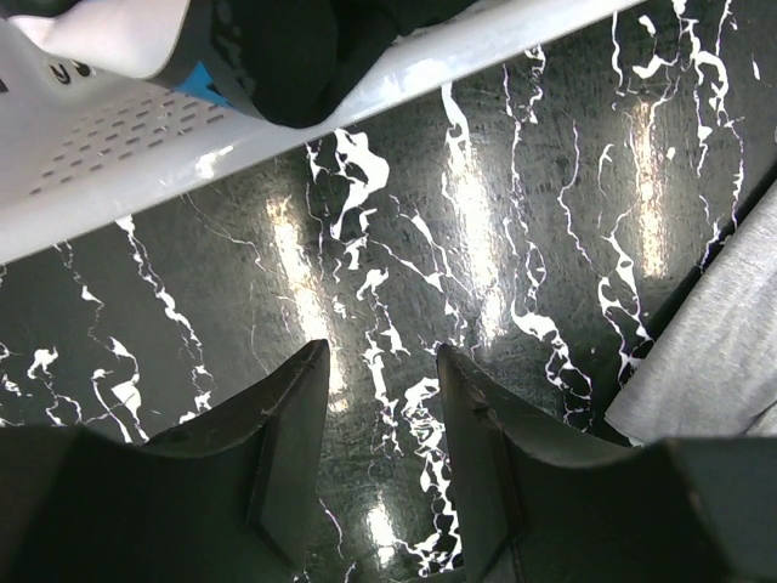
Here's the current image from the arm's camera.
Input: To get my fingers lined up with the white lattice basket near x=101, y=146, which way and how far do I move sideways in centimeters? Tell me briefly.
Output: Should be 10.1 cm left.
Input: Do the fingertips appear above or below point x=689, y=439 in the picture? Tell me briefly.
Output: In the picture, the fingertips are above point x=689, y=439.
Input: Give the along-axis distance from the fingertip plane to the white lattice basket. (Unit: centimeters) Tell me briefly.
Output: The white lattice basket: 6.6 cm.
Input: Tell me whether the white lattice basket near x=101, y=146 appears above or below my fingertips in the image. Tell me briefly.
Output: The white lattice basket near x=101, y=146 appears above the fingertips in the image.
